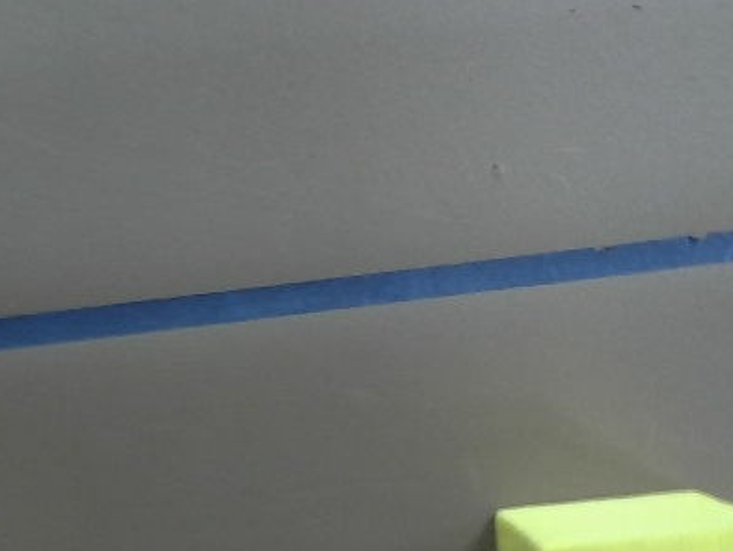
**Work out how far pixel (77, 524) is from the camera's viewpoint. [cm] Answer in JSON.**
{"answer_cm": 25.7}

**What depth does the camera see pixel (320, 505) at (cm)? Answer in JSON.**
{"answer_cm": 25.9}

**Please report the distance between the lens and pixel (406, 62). [cm] Answer in JSON.**
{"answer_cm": 27.8}

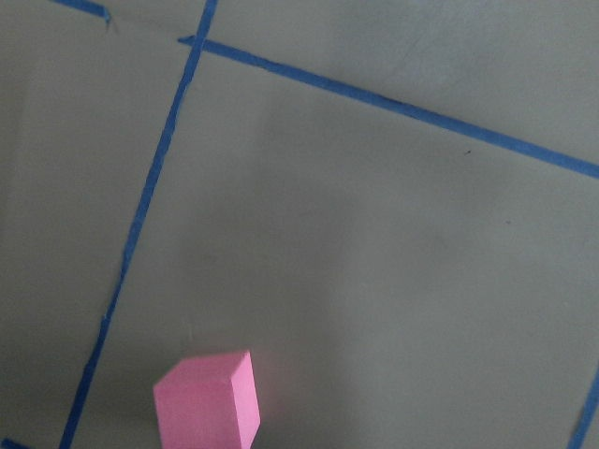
**Work out how far pixel (144, 315) is from the camera's viewpoint. [cm] Answer in JSON.**
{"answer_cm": 37.6}

**What depth does the camera see pixel (314, 53) at (cm)? Answer in JSON.**
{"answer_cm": 35.9}

**Please report the distance between the lens and pixel (197, 321). [cm] Answer in JSON.**
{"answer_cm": 37.2}

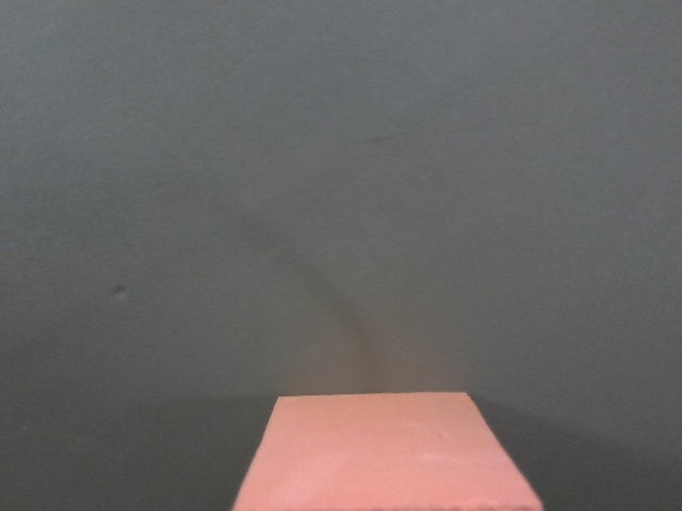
**Work out how far pixel (427, 287) is from the camera's viewpoint. [cm] Answer in JSON.**
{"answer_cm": 15.6}

**What depth does the camera see pixel (362, 27) at (cm)? Answer in JSON.**
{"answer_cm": 15.0}

**Please report the distance between the lens and pixel (489, 20). [cm] Answer in JSON.**
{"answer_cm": 14.9}

